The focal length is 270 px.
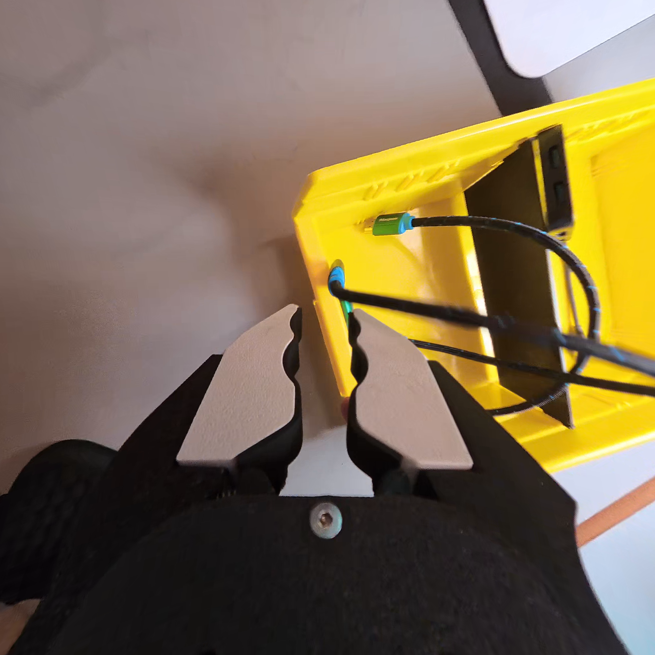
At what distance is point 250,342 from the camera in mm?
101

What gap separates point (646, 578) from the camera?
0.313 metres

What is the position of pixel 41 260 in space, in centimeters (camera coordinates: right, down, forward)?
(-23.8, -5.6, 22.9)

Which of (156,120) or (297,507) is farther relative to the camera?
(156,120)

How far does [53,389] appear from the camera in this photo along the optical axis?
0.801 ft

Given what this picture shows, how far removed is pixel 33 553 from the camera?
24.3cm

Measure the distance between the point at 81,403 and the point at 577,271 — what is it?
0.391 metres

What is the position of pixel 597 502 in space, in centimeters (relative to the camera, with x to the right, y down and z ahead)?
(29.9, 19.4, 30.4)

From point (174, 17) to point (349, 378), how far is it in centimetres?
31.0

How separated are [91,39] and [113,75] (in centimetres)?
2.8

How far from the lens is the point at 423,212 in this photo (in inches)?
9.66

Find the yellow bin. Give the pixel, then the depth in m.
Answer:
(358, 198), 0.185 m

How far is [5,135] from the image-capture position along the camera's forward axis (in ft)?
0.704

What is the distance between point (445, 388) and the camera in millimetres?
83

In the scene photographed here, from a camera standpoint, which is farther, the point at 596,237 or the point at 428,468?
the point at 596,237

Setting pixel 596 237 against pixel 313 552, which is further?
pixel 596 237

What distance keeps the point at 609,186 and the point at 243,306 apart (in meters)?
0.343

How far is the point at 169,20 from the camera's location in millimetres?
212
